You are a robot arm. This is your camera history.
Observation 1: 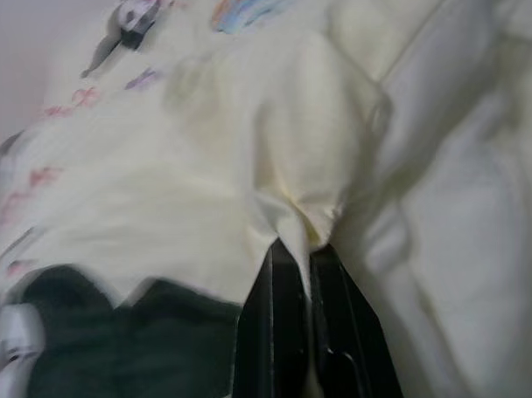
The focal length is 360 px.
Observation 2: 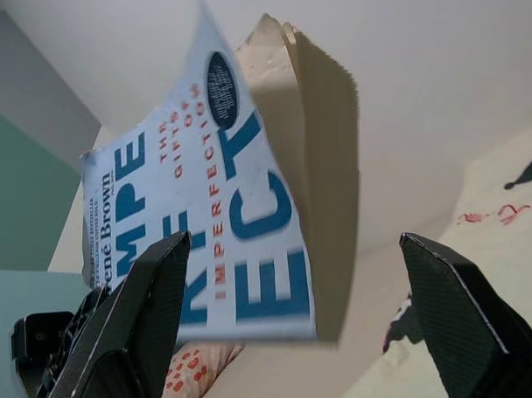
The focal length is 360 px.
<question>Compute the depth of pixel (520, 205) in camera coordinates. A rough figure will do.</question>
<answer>66 centimetres.</answer>
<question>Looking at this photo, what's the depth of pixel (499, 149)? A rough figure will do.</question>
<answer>83 centimetres.</answer>
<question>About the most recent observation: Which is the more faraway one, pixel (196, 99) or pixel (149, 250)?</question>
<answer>Pixel (196, 99).</answer>
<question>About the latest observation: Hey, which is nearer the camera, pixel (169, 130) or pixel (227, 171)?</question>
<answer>Pixel (227, 171).</answer>
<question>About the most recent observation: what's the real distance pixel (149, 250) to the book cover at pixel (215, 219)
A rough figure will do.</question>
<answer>7 centimetres.</answer>
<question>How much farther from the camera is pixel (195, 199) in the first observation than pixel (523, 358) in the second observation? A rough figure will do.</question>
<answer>9 centimetres.</answer>
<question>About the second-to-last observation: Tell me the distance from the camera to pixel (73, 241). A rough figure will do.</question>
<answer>19 centimetres.</answer>
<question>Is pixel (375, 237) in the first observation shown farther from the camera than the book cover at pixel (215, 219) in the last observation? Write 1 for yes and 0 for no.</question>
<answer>0</answer>
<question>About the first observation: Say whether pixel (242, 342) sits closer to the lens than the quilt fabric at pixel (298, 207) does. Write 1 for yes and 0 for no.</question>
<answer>1</answer>
